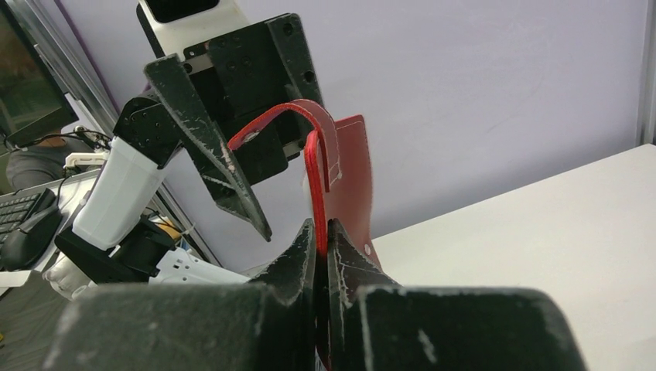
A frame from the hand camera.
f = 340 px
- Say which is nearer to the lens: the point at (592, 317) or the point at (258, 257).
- The point at (592, 317)
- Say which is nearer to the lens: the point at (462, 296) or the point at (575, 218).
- The point at (462, 296)
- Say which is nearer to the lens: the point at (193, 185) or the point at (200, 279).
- The point at (200, 279)
